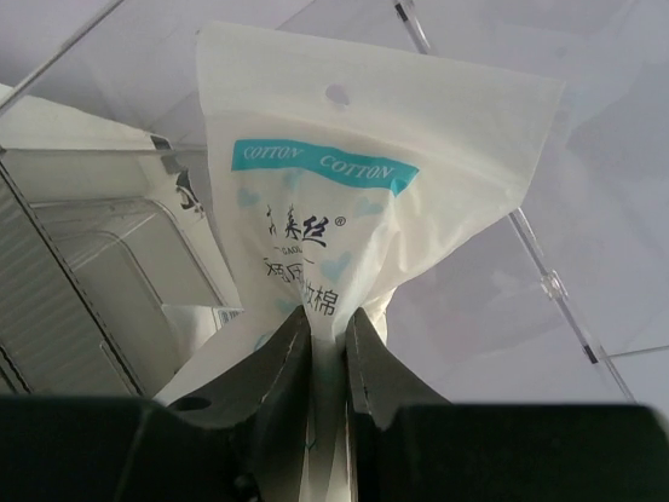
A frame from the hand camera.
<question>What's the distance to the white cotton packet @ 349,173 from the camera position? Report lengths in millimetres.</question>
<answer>Approx. 139 millimetres</answer>
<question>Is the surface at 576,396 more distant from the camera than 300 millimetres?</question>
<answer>Yes</answer>
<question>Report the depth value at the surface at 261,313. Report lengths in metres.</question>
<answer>Approx. 0.148 metres</answer>
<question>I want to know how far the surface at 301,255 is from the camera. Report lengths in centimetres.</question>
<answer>Approx. 13.7 centimetres</answer>
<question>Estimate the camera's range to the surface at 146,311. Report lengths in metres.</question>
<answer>Approx. 0.366 metres</answer>
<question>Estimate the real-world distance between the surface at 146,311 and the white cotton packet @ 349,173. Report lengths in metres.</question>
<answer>Approx. 0.280 metres</answer>
